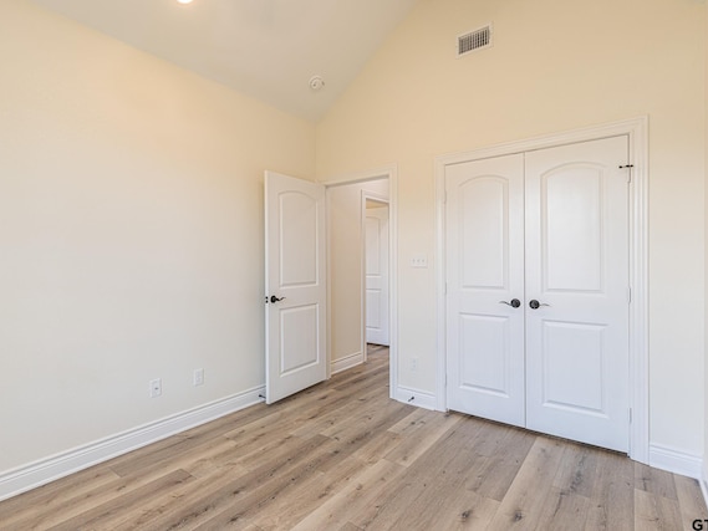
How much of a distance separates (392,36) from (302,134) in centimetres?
124

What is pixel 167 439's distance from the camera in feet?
8.92

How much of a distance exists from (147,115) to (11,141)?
0.82m

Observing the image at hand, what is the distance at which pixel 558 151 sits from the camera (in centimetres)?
260

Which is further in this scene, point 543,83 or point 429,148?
point 429,148

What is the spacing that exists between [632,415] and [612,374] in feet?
0.85

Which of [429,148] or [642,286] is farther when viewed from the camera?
[429,148]

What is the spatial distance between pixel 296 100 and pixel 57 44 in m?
1.85

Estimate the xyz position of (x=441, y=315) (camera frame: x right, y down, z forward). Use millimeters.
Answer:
(734, 419, 3137)

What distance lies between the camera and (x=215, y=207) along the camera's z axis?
307 centimetres

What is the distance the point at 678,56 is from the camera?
2191 mm

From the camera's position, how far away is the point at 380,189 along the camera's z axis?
16.5ft

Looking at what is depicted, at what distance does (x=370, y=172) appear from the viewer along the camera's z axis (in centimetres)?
354

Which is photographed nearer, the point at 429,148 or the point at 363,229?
the point at 429,148

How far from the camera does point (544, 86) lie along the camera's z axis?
8.70ft

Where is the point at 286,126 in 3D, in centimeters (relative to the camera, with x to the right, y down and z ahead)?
(-66, -137, 368)

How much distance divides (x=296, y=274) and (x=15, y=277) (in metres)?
2.00

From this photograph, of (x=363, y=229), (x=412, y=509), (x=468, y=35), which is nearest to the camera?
(x=412, y=509)

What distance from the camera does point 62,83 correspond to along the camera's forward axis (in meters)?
2.27

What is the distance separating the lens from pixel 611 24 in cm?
240

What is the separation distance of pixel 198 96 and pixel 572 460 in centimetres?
372

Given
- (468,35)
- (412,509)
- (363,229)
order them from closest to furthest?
(412,509)
(468,35)
(363,229)

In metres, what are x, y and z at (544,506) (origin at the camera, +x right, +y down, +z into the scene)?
(0.99, 1.25, 1.93)
